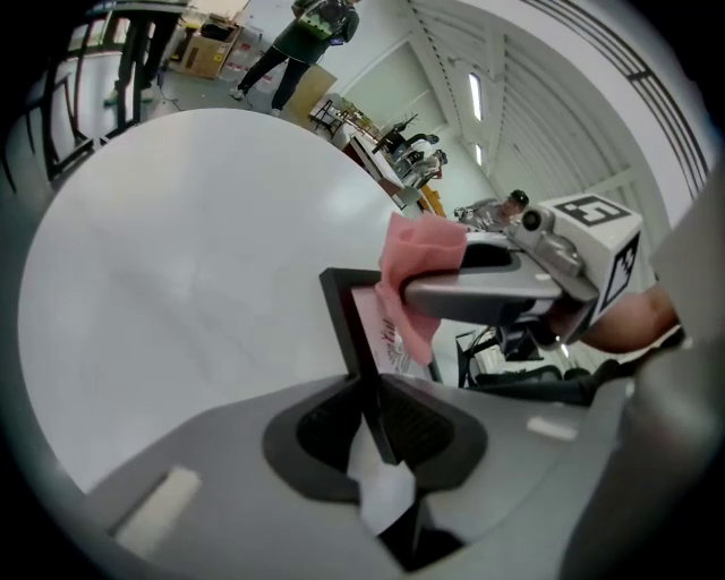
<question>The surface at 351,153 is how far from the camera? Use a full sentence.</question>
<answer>From where the picture was taken, the surface at 351,153 is about 140 cm away.</answer>
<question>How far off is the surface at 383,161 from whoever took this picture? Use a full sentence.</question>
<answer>The distance from the camera to the surface at 383,161 comes out to 144 cm.</answer>
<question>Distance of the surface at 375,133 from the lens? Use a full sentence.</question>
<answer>From where the picture was taken, the surface at 375,133 is about 379 cm away.</answer>
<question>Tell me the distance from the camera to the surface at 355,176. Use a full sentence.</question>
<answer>The camera depth at the surface at 355,176 is 26 cm.</answer>
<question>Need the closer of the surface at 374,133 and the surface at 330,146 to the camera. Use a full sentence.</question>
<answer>Out of the surface at 374,133 and the surface at 330,146, closest to the camera is the surface at 330,146.</answer>
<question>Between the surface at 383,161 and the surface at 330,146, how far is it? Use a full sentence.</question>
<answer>The real-world distance between the surface at 330,146 and the surface at 383,161 is approximately 158 cm.</answer>
